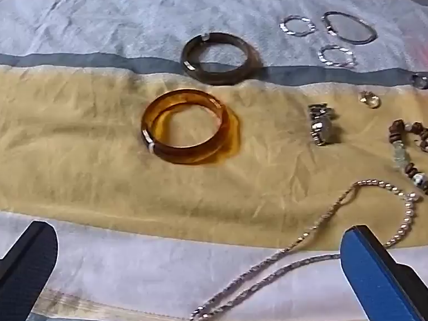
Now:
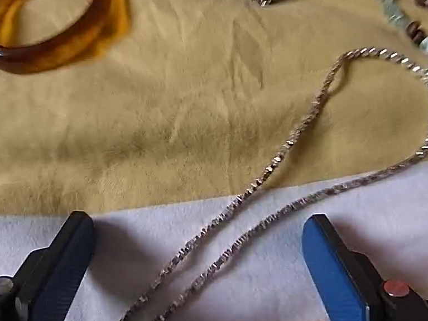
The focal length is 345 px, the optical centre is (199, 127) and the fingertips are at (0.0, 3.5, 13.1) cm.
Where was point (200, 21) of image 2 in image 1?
[279, 154]
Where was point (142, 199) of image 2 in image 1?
[233, 241]
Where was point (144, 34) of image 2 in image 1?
[247, 156]
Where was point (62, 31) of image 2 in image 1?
[199, 144]
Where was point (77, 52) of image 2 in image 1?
[206, 158]
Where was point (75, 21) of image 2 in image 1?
[207, 139]
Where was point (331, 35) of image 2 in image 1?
[352, 171]
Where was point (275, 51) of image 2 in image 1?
[317, 177]
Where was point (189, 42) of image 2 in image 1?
[271, 165]
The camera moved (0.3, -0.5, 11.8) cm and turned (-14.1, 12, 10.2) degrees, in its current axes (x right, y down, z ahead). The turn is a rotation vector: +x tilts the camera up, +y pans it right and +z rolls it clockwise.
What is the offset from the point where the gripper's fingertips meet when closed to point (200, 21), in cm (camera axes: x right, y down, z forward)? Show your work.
In image 1: (279, 154)
Lens distortion: too large to triangulate
Depth ≈ 15.0 cm
Right of the camera ≈ 0.1 cm
Down from the camera ≈ -4.8 cm
From the fingertips = (right, down, depth) - fingertips = (0.1, -4.8, 15.0) - (0.0, 3.5, 13.1) = (0.1, -8.3, 1.9) cm
Between the fingers? no
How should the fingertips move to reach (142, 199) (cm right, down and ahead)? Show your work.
In image 1: (233, 241)
Lens distortion: too large to triangulate
Depth ≈ 11.6 cm
Right of the camera = (x - centre x) · depth / focal length = (142 - 199) · 11.6 / 345 = -1.9 cm
Down from the camera = (y - centre y) · depth / focal length = (199 - 127) · 11.6 / 345 = 2.4 cm
From the fingertips = (right, down, depth) - fingertips = (-1.9, 2.4, 11.6) - (0.0, 3.5, 13.1) = (-1.9, -1.1, -1.5) cm
Between the fingers? maybe
